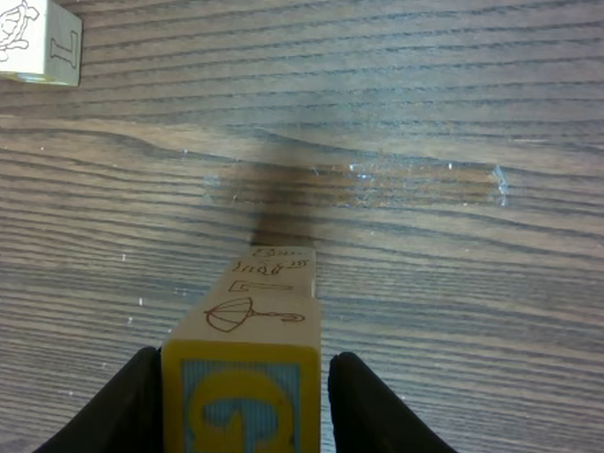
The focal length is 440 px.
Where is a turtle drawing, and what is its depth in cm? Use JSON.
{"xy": [10, 26], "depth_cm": 17.7}
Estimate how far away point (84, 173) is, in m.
0.210
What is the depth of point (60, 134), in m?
0.210
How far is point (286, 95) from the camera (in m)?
0.195
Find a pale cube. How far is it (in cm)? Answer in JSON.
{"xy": [28, 48], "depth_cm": 17.7}
